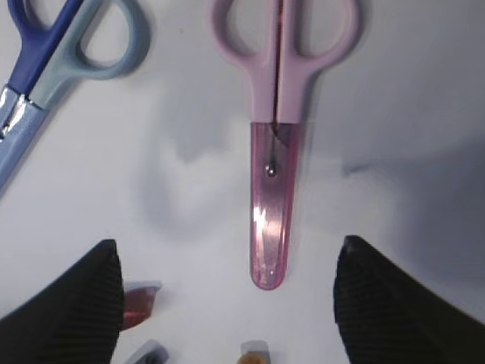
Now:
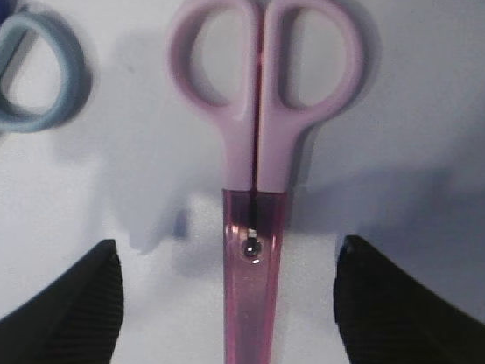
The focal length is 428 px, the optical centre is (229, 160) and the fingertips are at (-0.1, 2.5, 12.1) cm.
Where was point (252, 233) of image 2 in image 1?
[273, 157]
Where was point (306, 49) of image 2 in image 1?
[315, 11]
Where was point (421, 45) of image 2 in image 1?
[404, 8]
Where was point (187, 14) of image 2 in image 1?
out of view
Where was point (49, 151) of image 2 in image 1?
[116, 95]
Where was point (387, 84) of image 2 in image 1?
[377, 38]
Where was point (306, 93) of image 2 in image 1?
[315, 45]
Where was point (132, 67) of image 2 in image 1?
[182, 28]
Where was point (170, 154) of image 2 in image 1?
[210, 95]
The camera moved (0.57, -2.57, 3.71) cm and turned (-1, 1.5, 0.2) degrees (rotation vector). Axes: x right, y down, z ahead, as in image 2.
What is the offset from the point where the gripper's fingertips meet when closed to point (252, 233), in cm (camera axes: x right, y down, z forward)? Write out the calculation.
In image 1: (273, 157)
Lens distortion: small
Corrected for the turn = (273, 157) rotated by (1, -1.5, -0.2) degrees = (262, 149)
Shift in y = 149 − 233 = -84 px
Pixels from centre = 149 − 160 = -11 px
Depth = (focal length × move down − pixels from centre × move ahead) / shift = (428 × (-2.57) − (-11) × 3.71) / (-84) = (-1099.96 − (-40.81)) / (-84) = -1059.15 / (-84) = 12.6 cm
Right of the camera = (x − centre x) × depth / focal length = (252 − 229) × 12.6 / 428 = 0.7 cm
Down from the camera = (y − centre y) × depth / focal length = (233 − 160) × 12.6 / 428 = 2.1 cm
From the fingertips = (right, down, depth) − fingertips = (0.7, 2.1, 12.6) − (-0.1, 2.5, 12.1) = (0.8, -0.4, 0.5) cm
Between the fingers? maybe
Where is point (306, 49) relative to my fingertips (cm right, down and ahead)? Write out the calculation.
In image 1: (315, 11)
Lens distortion: small
Corrected for the turn = (315, 11) rotated by (1, -1.5, -0.2) degrees = (303, 3)
Shift in y = 3 − 49 = -46 px
Pixels from centre = 3 − 160 = -157 px
Depth = (focal length × move down − pixels from centre × move ahead) / shift = (428 × (-2.57) − (-157) × 3.71) / (-46) = (-1099.96 − (-582.47)) / (-46) = -517.49 / (-46) = 11.2 cm
Right of the camera = (x − centre x) × depth / focal length = (306 − 229) × 11.2 / 428 = 2.0 cm
Down from the camera = (y − centre y) × depth / focal length = (49 − 160) × 11.2 / 428 = -2.9 cm
From the fingertips = (right, down, depth) − fingertips = (2.0, -2.9, 11.2) − (-0.1, 2.5, 12.1) = (2.1, -5.4, -0.9) cm
Between the fingers? no
